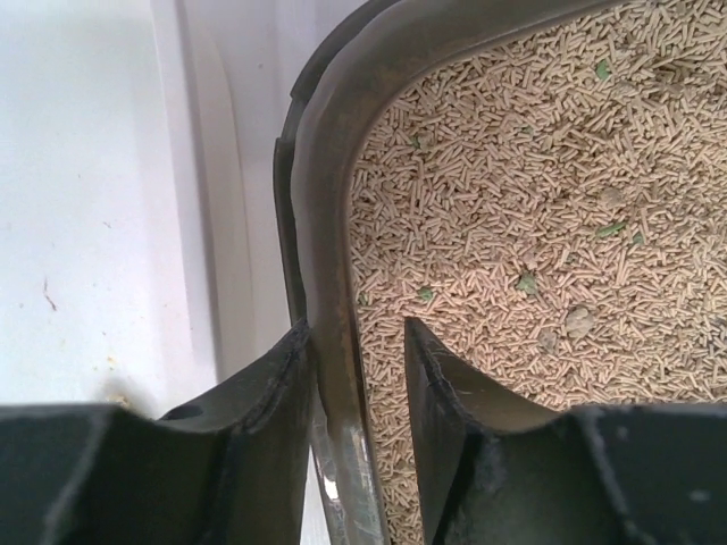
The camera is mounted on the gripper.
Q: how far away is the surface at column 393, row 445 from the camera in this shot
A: Roughly 19.8 cm.
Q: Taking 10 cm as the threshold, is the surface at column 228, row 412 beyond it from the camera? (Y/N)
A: N
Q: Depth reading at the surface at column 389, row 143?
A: I'd say 17.3 cm.
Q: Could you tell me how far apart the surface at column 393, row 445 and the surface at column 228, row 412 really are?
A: Approximately 14.0 cm.
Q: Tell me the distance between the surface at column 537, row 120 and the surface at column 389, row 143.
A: approx 5.9 cm
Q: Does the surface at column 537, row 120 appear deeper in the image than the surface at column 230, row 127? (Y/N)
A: N
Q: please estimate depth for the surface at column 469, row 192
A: Estimated at 17.6 cm.
